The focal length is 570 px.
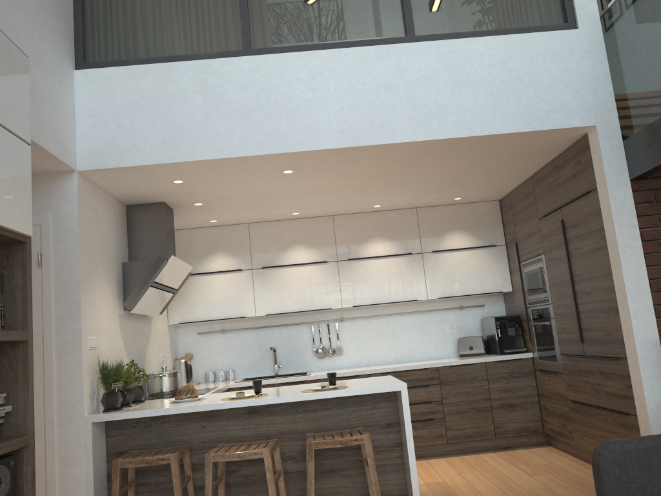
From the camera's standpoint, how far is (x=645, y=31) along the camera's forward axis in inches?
140

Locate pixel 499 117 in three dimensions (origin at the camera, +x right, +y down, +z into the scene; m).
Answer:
(1.13, -0.87, 3.84)

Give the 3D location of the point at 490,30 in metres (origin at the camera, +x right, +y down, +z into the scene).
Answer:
(1.11, -1.50, 3.96)

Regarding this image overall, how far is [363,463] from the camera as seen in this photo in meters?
3.60

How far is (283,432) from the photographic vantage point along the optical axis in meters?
3.70

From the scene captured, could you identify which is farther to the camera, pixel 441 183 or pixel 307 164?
pixel 441 183

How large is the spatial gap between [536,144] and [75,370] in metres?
3.45

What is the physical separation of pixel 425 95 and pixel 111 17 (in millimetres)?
2220

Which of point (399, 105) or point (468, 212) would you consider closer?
point (399, 105)

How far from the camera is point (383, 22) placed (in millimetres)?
3979

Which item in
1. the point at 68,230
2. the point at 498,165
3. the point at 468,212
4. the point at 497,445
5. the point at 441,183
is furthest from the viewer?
the point at 468,212

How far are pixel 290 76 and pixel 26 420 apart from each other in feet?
8.58

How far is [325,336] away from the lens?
596cm

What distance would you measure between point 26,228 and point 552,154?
3683 millimetres

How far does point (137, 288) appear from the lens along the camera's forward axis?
14.0ft

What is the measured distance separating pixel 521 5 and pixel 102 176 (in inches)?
123

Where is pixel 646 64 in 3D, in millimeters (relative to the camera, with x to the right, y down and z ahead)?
(1967, -1143, 3563)

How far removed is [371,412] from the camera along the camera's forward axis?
373 centimetres

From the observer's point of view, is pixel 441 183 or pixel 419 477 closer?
pixel 419 477

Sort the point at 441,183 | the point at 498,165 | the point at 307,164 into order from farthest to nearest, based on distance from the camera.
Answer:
the point at 441,183 > the point at 498,165 > the point at 307,164

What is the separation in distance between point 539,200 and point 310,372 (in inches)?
107

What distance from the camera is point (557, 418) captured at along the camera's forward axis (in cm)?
495

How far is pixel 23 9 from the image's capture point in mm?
3183
